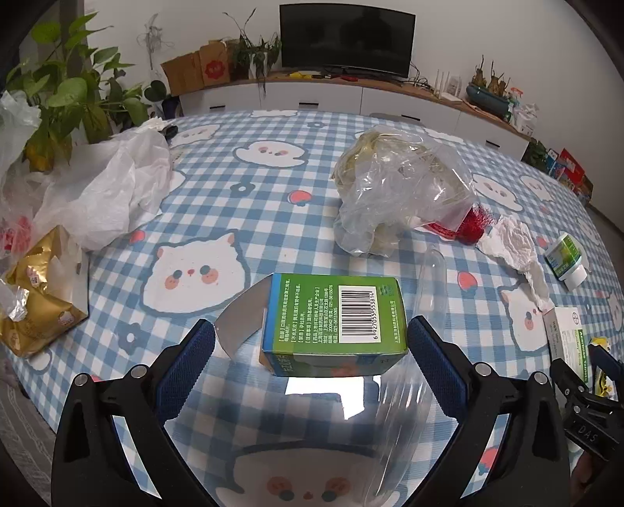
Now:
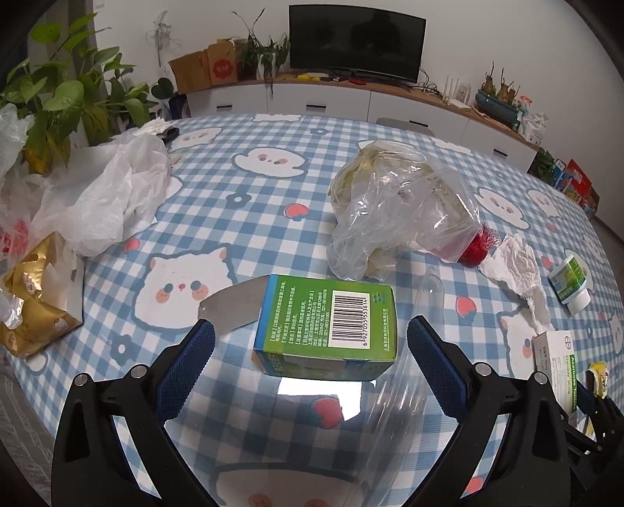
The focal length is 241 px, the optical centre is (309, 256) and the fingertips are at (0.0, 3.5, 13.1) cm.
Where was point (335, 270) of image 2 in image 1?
[343, 245]
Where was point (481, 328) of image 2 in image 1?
[483, 301]
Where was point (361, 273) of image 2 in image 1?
[368, 247]
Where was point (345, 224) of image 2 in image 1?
[351, 200]
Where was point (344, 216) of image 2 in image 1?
[350, 194]
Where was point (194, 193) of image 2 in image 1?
[198, 184]
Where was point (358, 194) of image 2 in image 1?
[362, 172]
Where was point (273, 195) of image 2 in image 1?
[276, 184]
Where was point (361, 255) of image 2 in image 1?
[368, 228]
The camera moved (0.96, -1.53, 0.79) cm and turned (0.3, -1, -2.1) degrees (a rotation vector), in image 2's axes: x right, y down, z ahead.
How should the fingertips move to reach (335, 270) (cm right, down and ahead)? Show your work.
Same point in image 1: (343, 245)
Lens distortion: small
Without the rotation = (343, 245) rotated by (-0.3, 1, 2.1) degrees = (348, 248)
Parallax in y = 248 − 270 = -22 px
Pixels from centre = 248 − 256 = -8 px
Depth = (focal length × move down − pixels from centre × move ahead) ÷ parallax = (241 × (-1.53) − (-8) × 0.79) ÷ (-22) = (-368.73 − (-6.32)) ÷ (-22) = -362.41 ÷ (-22) = 16.5 cm
Right of the camera = (x − centre x) × depth ÷ focal length = (335 − 309) × 16.5 ÷ 241 = 1.8 cm
Down from the camera = (y − centre y) × depth ÷ focal length = (270 − 256) × 16.5 ÷ 241 = 1.0 cm
Offset = (right, down, depth) − fingertips = (1.8, 1.0, 16.5) − (0.0, 3.5, 13.1) = (1.8, -2.5, 3.4) cm
Between the fingers? no
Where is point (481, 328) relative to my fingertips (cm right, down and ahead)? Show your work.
Same point in image 1: (483, 301)
Lens distortion: too large to triangulate
Estimated depth ≈ 16.4 cm
Right of the camera ≈ 15.0 cm
Down from the camera ≈ 6.3 cm
Offset = (right, down, depth) − fingertips = (15.0, 6.3, 16.4) − (0.0, 3.5, 13.1) = (15.0, 2.8, 3.3) cm
Between the fingers? no
